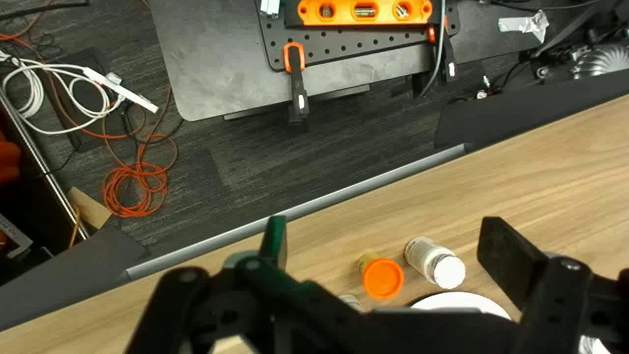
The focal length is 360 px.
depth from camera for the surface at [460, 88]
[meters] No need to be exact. 1.63 m from the camera.
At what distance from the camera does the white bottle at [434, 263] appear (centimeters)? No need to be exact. Roughly 43 cm.
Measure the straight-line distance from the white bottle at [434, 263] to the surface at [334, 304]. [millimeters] 373 mm
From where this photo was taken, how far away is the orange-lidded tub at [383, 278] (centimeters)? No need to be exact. About 45 cm.
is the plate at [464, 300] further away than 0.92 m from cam No.
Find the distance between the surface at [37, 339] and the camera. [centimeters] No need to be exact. The camera is 45 cm from the surface at [37, 339].
